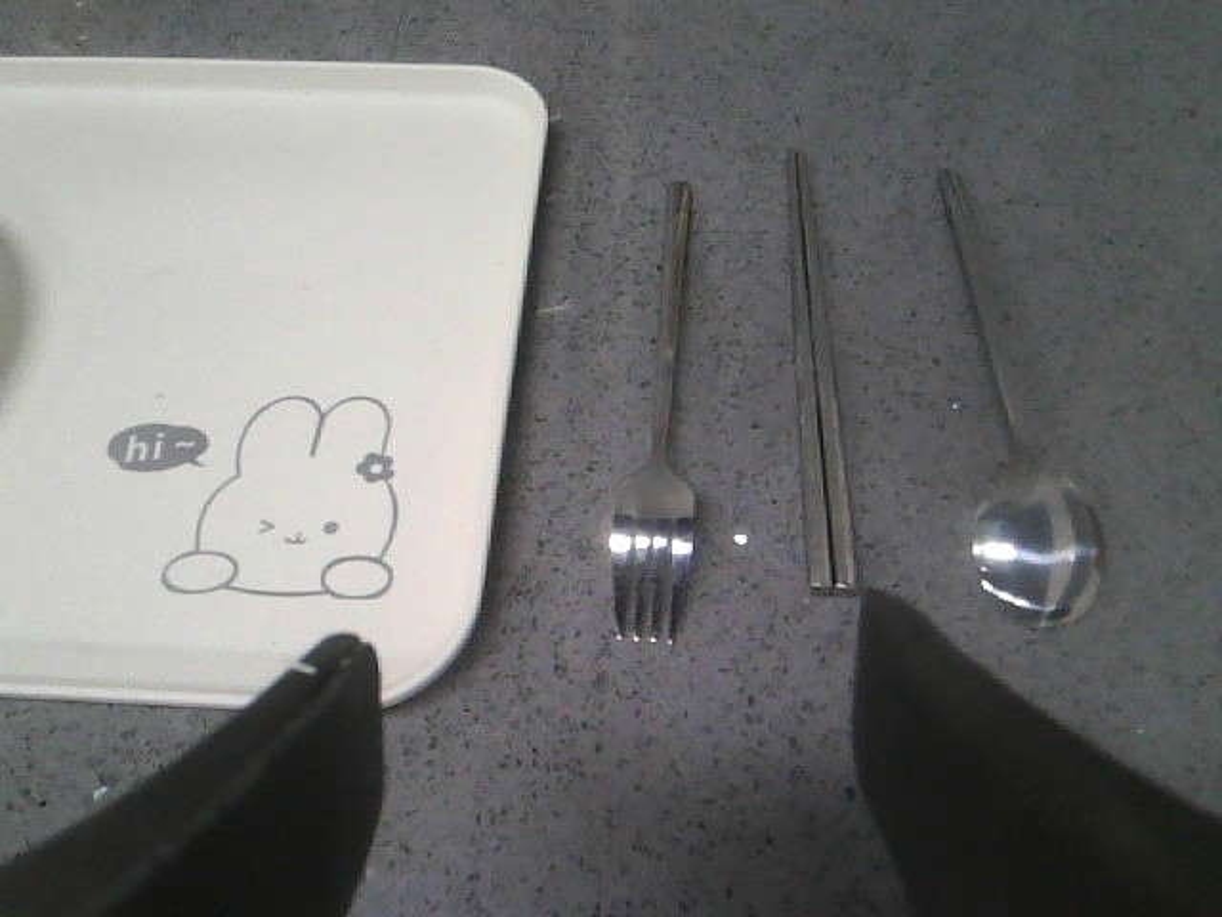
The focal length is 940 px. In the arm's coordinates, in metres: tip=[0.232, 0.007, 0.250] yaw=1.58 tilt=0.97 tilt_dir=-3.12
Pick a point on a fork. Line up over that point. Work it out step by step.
Fork: at (652, 543)
Spot straight below the gripper: (645, 897)
Error right in the picture ≈ 0.005 m
Error up in the picture ≈ 0.093 m
Picture right, in the arm's axes = (cos(yaw), sin(yaw)) = (cos(1.58), sin(1.58)) = (-0.009, 1.000)
Picture up, in the arm's axes = (-sin(yaw), cos(yaw)) = (-1.000, -0.009)
Move = error right × picture right + error up × picture up = 0.005 × (-0.009, 1.000) + 0.093 × (-1.000, -0.009) = (-0.093, 0.004) m
New position = tip + move = (0.232, 0.007) + (-0.093, 0.004) = (0.139, 0.011) m
Distance to move = √((-0.093)² + 0.004²) = 0.093 m
Lined up before the move (within 0.02 m)? 0.093 ≥ 0.02, so no
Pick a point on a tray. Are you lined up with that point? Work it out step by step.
Tray: at (264, 258)
Spot straight below the gripper: (645, 897)
Error right in the picture ≈ -0.133 m
Error up in the picture ≈ 0.213 m
Picture right, in the arm's axes = (cos(yaw), sin(yaw)) = (cos(1.58), sin(1.58)) = (-0.009, 1.000)
Picture up, in the arm's axes = (-sin(yaw), cos(yaw)) = (-1.000, -0.009)
Move = error right × picture right + error up × picture up = -0.133 × (-0.009, 1.000) + 0.213 × (-1.000, -0.009) = (-0.212, -0.135) m
New position = tip + move = (0.232, 0.007) + (-0.212, -0.135) = (0.020, -0.128) m
Distance to move = √((-0.212)² + (-0.135)²) = 0.251 m
Lined up (within 0.02 m)? 0.251 ≥ 0.02, so no
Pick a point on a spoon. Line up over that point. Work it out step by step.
Spoon: at (1037, 539)
Spot straight below the gripper: (645, 897)
Error right in the picture ≈ 0.118 m
Error up in the picture ≈ 0.093 m
Picture right, in the arm's axes = (cos(yaw), sin(yaw)) = (cos(1.58), sin(1.58)) = (-0.009, 1.000)
Picture up, in the arm's axes = (-sin(yaw), cos(yaw)) = (-1.000, -0.009)
Move = error right × picture right + error up × picture up = 0.118 × (-0.009, 1.000) + 0.093 × (-1.000, -0.009) = (-0.094, 0.117) m
New position = tip + move = (0.232, 0.007) + (-0.094, 0.117) = (0.138, 0.124) m
Distance to move = √((-0.094)² + 0.117²) = 0.150 m
Lined up before the move (within 0.02 m)? 0.150 ≥ 0.02, so no
